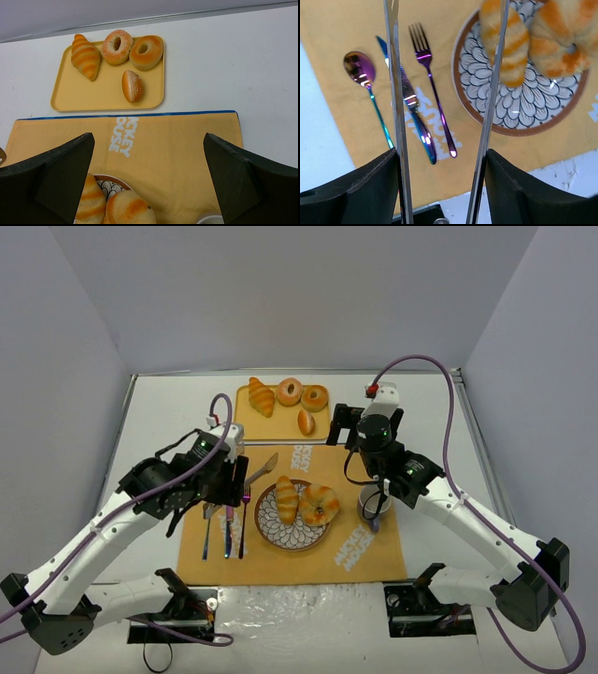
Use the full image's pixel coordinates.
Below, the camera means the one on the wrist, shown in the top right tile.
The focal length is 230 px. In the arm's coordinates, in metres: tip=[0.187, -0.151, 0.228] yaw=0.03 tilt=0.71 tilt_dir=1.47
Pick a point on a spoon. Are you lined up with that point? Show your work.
Spoon: at (362, 70)
Going straight down, the gripper lands at: (434, 113)
Error right in the image ≈ -0.102 m
Error up in the image ≈ 0.065 m
Image right, in the arm's axes = (cos(yaw), sin(yaw)) = (cos(0.03), sin(0.03)) = (1.000, 0.030)
Image up, in the arm's axes = (-sin(yaw), cos(yaw)) = (-0.030, 1.000)
Move = error right · image right + error up · image up = -0.102 · (1.000, 0.030) + 0.065 · (-0.030, 1.000) = (-0.104, 0.062) m
Target = tip + move = (0.187, -0.151) + (-0.104, 0.062) = (0.083, -0.089) m
Distance to move = √((-0.104)² + 0.062²) = 0.121 m
Lined up (within 0.02 m)? 0.121 ≥ 0.02, so no
